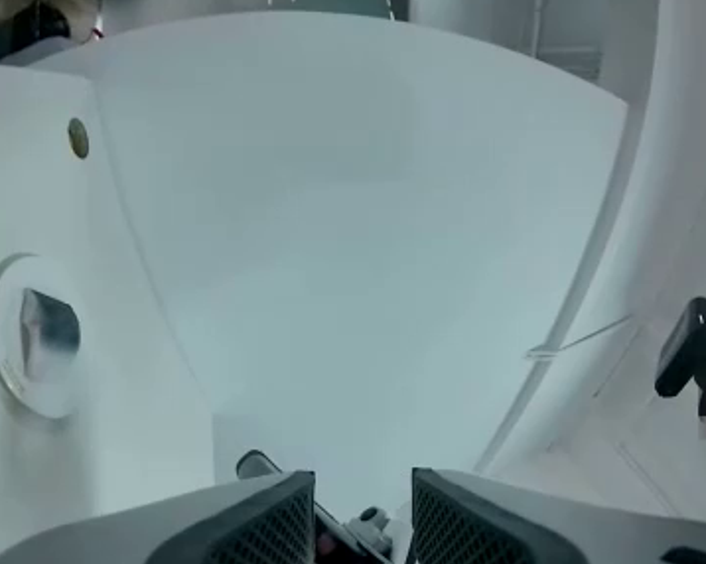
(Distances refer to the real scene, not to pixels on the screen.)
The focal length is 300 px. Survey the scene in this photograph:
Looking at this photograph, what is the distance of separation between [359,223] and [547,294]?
0.855 m

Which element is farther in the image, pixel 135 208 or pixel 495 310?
pixel 495 310

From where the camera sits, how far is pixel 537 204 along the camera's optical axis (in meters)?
0.805

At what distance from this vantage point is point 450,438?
1.382 metres

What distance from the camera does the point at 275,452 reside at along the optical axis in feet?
3.164

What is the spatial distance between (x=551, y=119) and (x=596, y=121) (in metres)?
0.234

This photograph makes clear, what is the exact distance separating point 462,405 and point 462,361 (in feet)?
1.055

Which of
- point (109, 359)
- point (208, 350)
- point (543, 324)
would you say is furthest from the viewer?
point (543, 324)

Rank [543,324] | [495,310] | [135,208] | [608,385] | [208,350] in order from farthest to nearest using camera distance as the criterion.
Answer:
1. [608,385]
2. [543,324]
3. [495,310]
4. [208,350]
5. [135,208]

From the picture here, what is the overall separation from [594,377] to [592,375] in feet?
0.249

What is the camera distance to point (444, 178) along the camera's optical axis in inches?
26.55

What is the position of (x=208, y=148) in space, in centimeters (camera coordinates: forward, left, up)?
(49.4, 26.0, 24.4)

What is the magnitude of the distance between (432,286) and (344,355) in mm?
323

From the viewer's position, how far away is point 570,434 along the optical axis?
2063mm

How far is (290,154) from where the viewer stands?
1.799 ft

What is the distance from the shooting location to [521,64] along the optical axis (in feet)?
1.911

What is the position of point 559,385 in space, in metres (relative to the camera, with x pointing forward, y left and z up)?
(1.430, -1.193, -0.577)

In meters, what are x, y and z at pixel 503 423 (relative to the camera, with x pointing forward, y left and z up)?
(1.546, -0.916, -0.842)

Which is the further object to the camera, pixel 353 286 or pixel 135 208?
pixel 353 286

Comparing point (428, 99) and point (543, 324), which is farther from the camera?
point (543, 324)

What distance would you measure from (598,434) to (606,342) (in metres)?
1.118

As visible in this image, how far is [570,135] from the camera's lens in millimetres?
722

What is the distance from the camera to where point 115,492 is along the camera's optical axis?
0.907 feet
